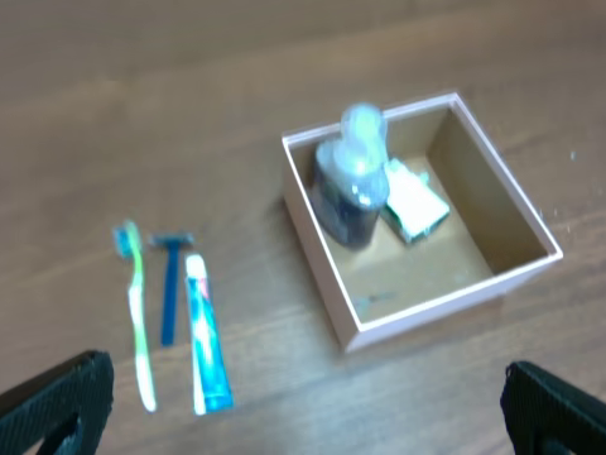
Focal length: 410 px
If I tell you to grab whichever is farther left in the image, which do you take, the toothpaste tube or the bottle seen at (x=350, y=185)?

the toothpaste tube

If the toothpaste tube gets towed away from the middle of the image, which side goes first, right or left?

left

